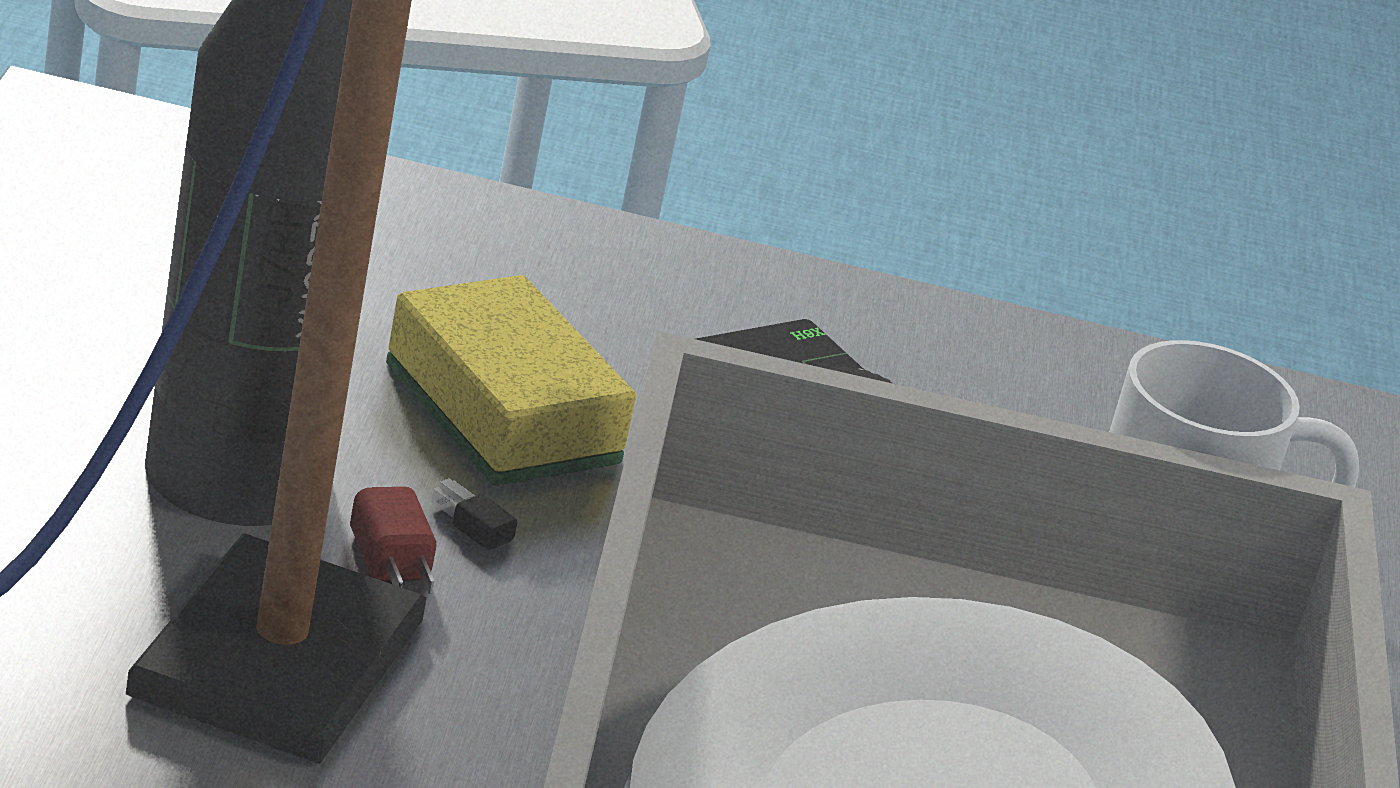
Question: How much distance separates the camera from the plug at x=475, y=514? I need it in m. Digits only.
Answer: 1.42

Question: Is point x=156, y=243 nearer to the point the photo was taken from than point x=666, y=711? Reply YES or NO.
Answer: NO

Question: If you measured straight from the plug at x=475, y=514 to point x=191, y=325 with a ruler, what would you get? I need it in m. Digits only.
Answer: 0.14

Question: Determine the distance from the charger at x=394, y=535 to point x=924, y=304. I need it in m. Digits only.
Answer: 0.37

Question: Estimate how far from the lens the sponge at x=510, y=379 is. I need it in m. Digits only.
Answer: 1.47

